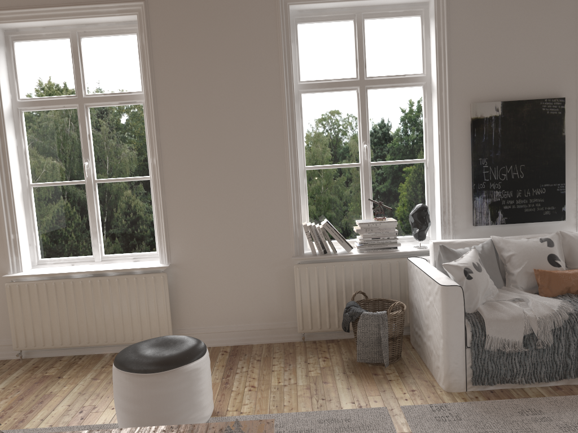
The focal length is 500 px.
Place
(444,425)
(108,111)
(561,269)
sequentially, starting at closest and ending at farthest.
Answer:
(444,425), (561,269), (108,111)

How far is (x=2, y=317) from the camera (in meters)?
3.86

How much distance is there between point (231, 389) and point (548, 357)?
6.14 ft

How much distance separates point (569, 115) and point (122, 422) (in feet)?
11.9

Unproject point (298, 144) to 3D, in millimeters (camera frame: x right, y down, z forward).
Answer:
(77, -564, 3893)

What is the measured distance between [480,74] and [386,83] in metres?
0.67

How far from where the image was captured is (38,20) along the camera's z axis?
3.65 m

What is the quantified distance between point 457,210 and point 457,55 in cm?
113

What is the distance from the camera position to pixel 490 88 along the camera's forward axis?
145 inches

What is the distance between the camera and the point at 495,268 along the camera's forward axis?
329 centimetres

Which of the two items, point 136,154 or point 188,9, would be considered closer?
point 188,9

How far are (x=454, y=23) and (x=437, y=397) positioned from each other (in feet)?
8.46

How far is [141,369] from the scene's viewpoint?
8.20 feet

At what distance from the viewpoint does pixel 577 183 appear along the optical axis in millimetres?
3753

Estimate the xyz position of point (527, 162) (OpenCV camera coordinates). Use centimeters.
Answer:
(176, -40, 370)

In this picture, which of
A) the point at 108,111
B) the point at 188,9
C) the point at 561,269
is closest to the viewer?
the point at 561,269

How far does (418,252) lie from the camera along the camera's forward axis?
374 cm

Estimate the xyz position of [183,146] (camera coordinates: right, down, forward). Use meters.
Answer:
(-0.79, -0.52, 3.72)

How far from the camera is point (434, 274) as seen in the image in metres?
3.08

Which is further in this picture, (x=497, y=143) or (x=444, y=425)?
(x=497, y=143)

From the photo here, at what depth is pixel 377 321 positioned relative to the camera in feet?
10.7

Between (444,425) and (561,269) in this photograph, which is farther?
(561,269)

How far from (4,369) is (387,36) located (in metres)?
3.79
